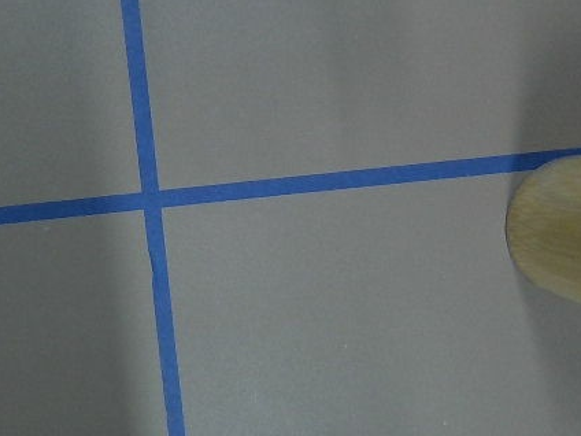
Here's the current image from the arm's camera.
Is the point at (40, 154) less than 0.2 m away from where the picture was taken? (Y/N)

N

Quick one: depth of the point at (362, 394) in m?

0.380 m

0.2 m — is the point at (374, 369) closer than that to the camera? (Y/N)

N

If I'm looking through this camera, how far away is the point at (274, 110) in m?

0.360 m

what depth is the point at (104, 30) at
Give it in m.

0.349 m

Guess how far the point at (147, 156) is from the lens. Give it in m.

0.357 m

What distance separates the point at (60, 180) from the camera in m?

0.355 m

